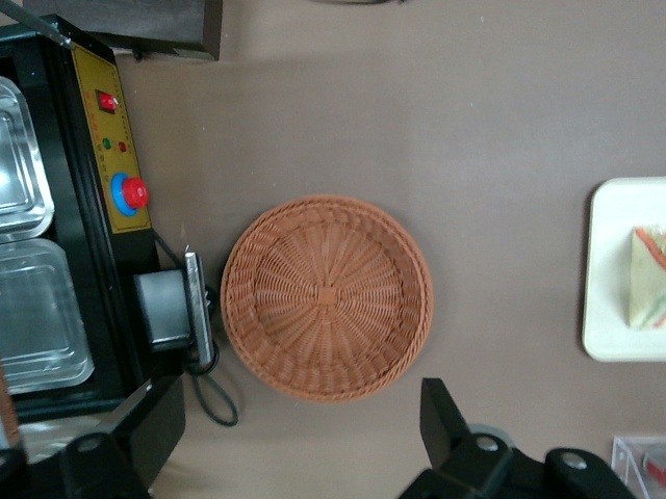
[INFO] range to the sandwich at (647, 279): 580 millimeters
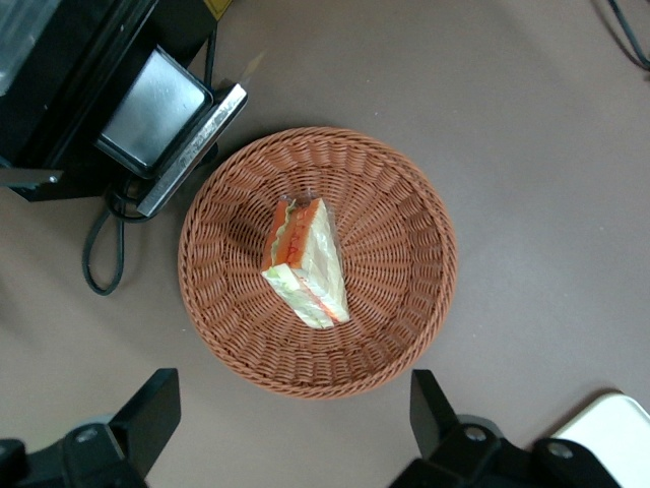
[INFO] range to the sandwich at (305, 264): 332 millimeters
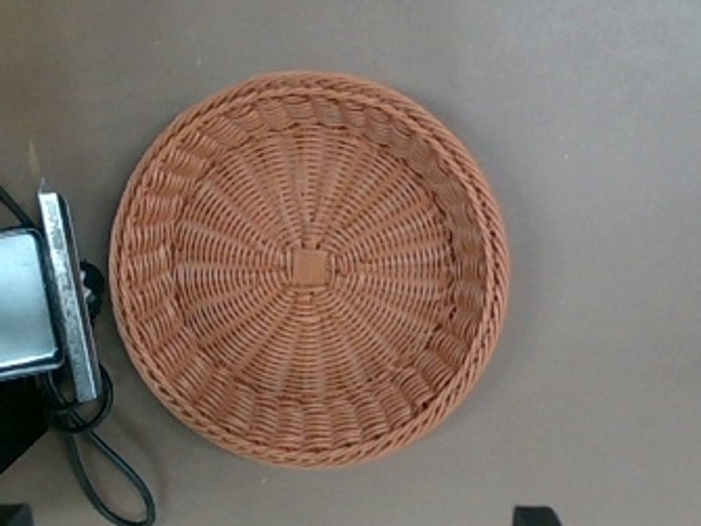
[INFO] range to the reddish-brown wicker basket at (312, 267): 628 millimeters
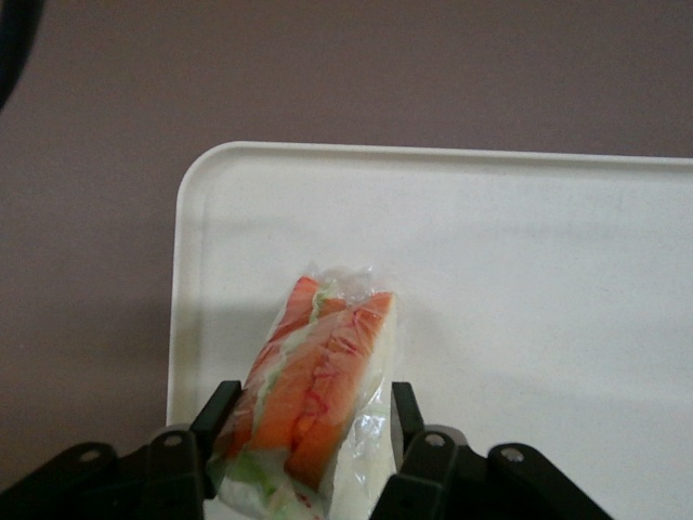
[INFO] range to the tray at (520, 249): 222 millimeters
